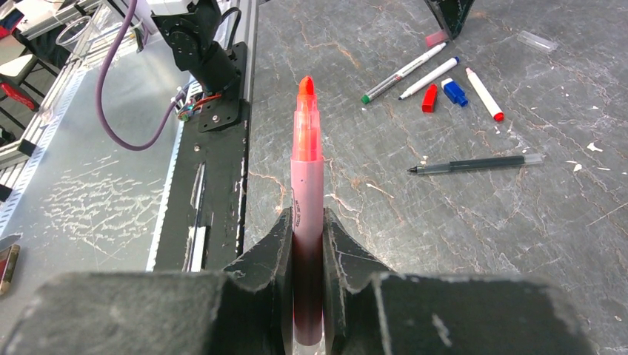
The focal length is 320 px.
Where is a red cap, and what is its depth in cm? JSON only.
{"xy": [429, 98], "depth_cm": 35.6}
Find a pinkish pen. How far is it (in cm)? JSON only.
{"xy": [306, 140], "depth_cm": 10.2}
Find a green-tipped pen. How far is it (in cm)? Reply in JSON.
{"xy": [403, 72], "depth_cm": 39.8}
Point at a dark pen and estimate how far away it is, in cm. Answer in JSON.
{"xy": [478, 163], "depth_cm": 30.6}
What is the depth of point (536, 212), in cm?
27.0
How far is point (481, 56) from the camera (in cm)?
37.6
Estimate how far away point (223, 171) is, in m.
0.428
